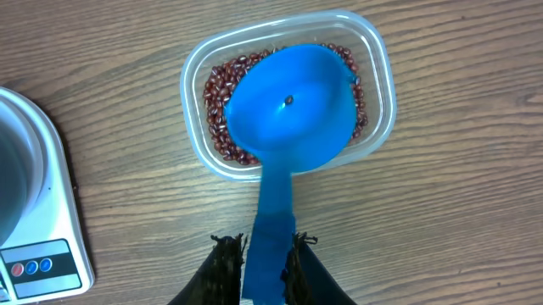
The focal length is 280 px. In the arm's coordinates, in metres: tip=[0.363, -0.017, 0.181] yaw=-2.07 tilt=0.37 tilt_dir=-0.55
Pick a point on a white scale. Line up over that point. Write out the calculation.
White scale: at (46, 269)
Spot straight below the gripper: (266, 174)
Offset right in the image ≈ -0.219 m
Offset up in the image ≈ -0.094 m
Image right, in the arm's axes = (cos(yaw), sin(yaw)) = (cos(-2.07), sin(-2.07)) = (-0.479, -0.878)
Image up, in the arm's axes = (-sin(yaw), cos(yaw)) = (0.878, -0.479)
Move = offset right * image right + offset up * image up = -0.219 * (-0.479, -0.878) + (-0.094) * (0.878, -0.479) = (0.022, 0.237) m
Goal = tip + move = (0.363, -0.017) + (0.022, 0.237) = (0.385, 0.220) m
Distance to move = sqrt(0.022^2 + 0.237^2) = 0.238 m
Lined up before moving (within 0.02 m)? 0.238 >= 0.02, so no
